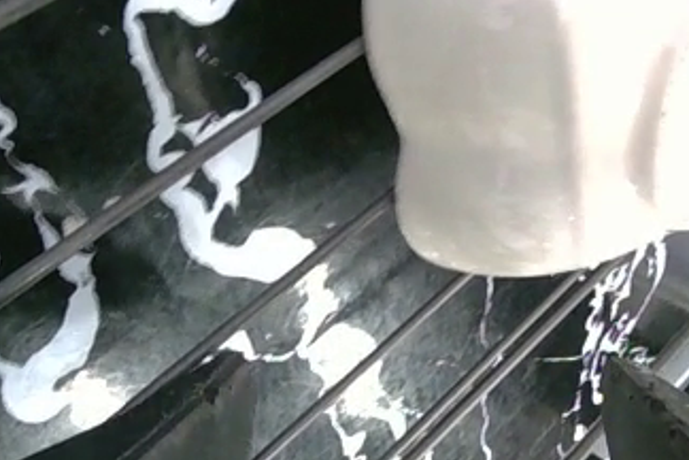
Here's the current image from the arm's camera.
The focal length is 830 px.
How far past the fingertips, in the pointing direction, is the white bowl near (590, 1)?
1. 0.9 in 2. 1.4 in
1.
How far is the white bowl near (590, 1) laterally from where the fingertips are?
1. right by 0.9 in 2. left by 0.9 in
1.
